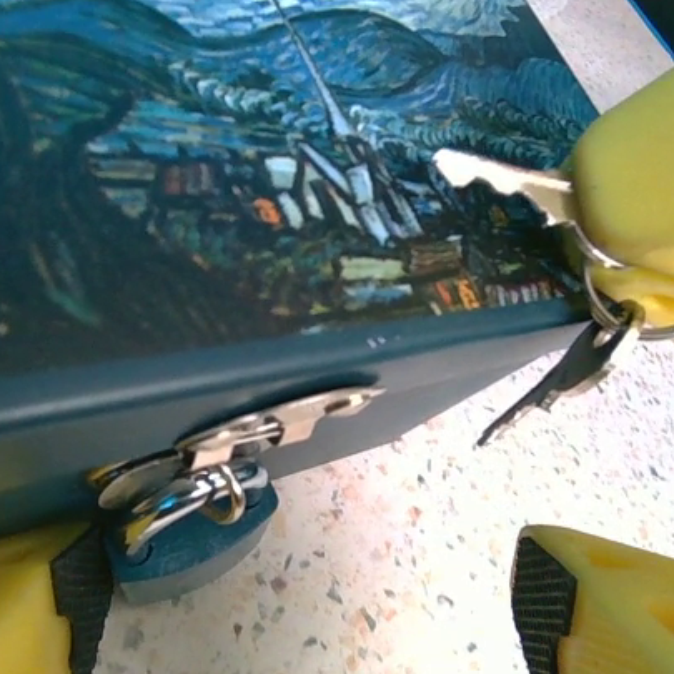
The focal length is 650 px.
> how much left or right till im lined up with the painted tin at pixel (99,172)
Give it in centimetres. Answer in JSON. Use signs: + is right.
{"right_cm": -1.9}
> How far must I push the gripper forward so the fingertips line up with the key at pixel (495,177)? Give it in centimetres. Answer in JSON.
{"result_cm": 0.5}
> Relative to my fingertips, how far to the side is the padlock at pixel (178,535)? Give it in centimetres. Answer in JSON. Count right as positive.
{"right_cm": -1.8}
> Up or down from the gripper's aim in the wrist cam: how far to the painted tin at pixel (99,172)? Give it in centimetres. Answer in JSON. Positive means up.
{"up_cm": 5.8}
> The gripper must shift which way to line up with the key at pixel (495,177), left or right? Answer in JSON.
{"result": "right"}
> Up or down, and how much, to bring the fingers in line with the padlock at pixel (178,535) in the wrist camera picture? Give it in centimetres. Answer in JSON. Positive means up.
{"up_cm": 0.6}
